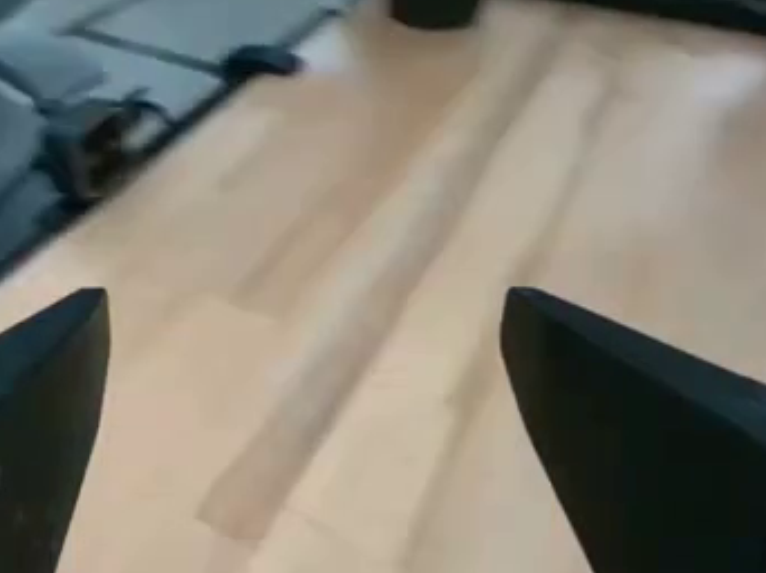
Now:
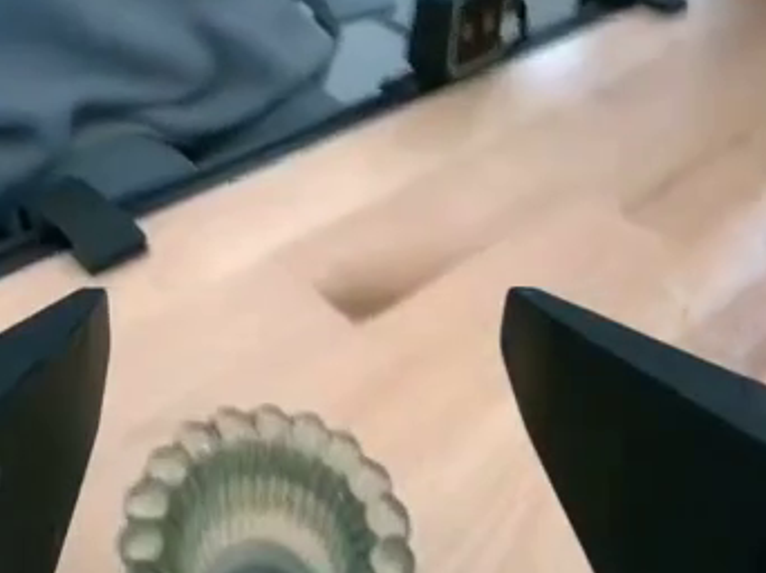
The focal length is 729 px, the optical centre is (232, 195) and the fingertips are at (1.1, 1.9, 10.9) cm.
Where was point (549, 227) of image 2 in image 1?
[177, 333]
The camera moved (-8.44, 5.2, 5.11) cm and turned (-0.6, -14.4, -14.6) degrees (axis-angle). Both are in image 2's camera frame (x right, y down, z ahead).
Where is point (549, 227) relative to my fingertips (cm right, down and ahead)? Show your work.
In image 1: (177, 333)
Lens distortion: small
Without the rotation = (177, 333) rotated by (0.6, 14.4, 14.6) degrees = (327, 331)
Parallax in x = 327 - 549 = -222 px
Pixels from centre = 327 - 232 = 95 px
Depth = (focal length * move right - pixels from centre * move ahead) / parallax = (729 * (-8.44) - 95 * 5.11) / (-222) = (-6152.76 - 485.45) / (-222) = -6638.21 / (-222) = 29.9 cm
Right of the camera = (x - centre x) * depth / focal length = (549 - 232) * 29.9 / 729 = 13.0 cm
Down from the camera = (y - centre y) * depth / focal length = (227 - 195) * 29.9 / 729 = 1.3 cm
Offset = (right, down, depth) - fingertips = (13.0, 1.3, 29.9) - (1.1, 1.9, 10.9) = (11.9, -0.6, 19.0) cm
Between the fingers? no
